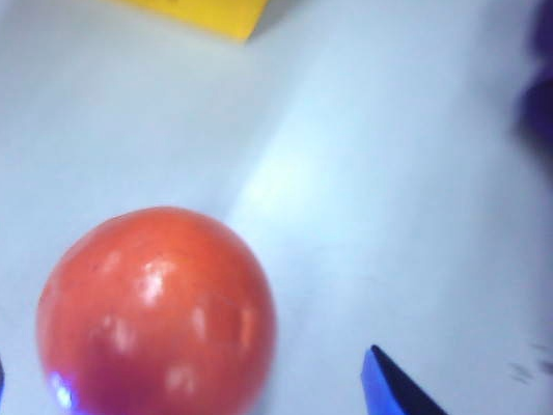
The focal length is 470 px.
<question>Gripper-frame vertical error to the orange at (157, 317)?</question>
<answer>down: 2.7 centimetres</answer>
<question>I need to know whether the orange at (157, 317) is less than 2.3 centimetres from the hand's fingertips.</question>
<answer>no</answer>
